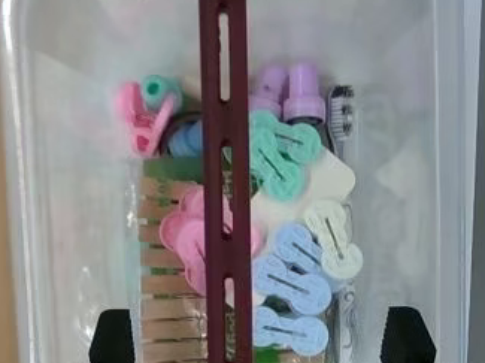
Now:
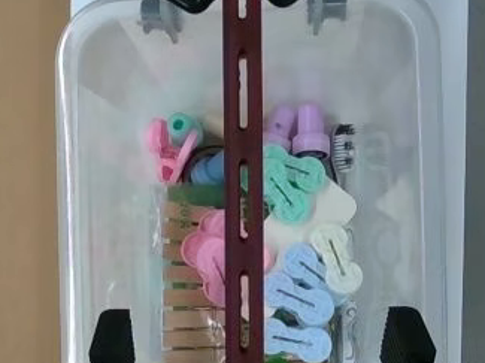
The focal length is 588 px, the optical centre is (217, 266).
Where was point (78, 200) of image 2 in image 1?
[31, 186]
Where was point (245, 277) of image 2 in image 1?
[230, 279]
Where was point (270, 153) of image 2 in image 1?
[258, 121]
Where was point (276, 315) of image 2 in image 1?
[267, 303]
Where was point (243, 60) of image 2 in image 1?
[224, 15]
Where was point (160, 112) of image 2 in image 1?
[131, 75]
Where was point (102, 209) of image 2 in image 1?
[64, 192]
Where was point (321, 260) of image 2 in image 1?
[316, 241]
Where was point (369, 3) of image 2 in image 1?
out of view
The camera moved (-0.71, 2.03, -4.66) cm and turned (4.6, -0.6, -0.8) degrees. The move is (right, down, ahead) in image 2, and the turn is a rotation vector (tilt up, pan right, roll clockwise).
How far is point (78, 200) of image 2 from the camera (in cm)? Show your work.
Same point in image 1: (31, 186)
Lens distortion: small
Corrected for the turn = (31, 186) rotated by (-4.6, 0.6, 0.8) degrees = (40, 231)
Shift in x = 40 - 78 = -38 px
Pixels from centre = 40 - 217 = -177 px
Depth = (focal length * move right - pixels from centre * move ahead) / shift = (588 * (-0.71) - (-177) * (-4.66)) / (-38) = (-417.48 - 824.82) / (-38) = -1242.3 / (-38) = 32.7 cm
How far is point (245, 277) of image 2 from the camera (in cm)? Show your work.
Same point in image 1: (230, 279)
Lens distortion: small
Corrected for the turn = (230, 279) rotated by (-4.6, 0.6, 0.8) degrees = (236, 327)
Shift in y = 327 - 277 = 50 px
Pixels from centre = 327 - 266 = 61 px
Depth = (focal length * move down - pixels from centre * move ahead) / shift = (588 * 2.03 - 61 * (-4.66)) / 50 = (1193.64 - (-284.26)) / 50 = 1477.9 / 50 = 29.6 cm
